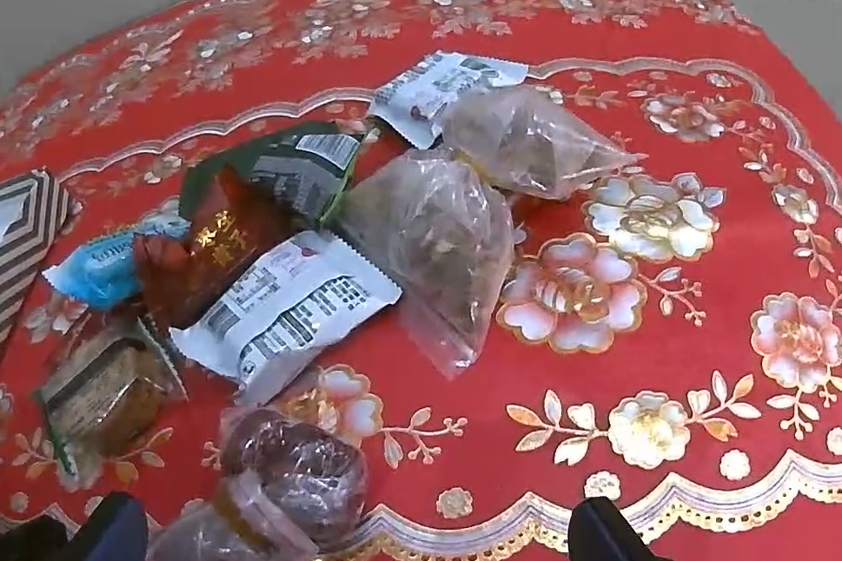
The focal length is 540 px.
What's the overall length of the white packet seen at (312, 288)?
0.077 m.

